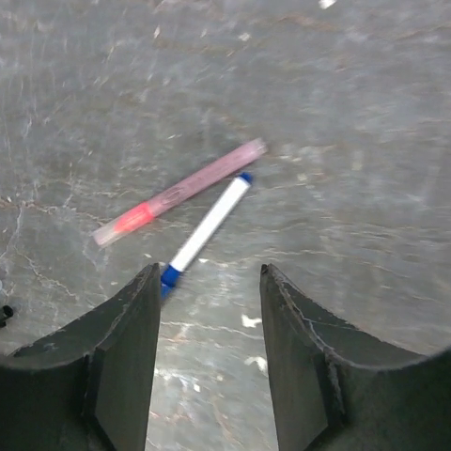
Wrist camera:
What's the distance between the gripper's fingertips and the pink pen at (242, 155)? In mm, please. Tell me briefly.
About 114 millimeters.
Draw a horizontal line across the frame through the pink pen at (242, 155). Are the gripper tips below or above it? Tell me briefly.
In the frame, the gripper tips are below the pink pen at (242, 155).
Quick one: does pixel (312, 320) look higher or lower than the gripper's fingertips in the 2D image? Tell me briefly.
Pixel (312, 320) is lower in the 2D image.
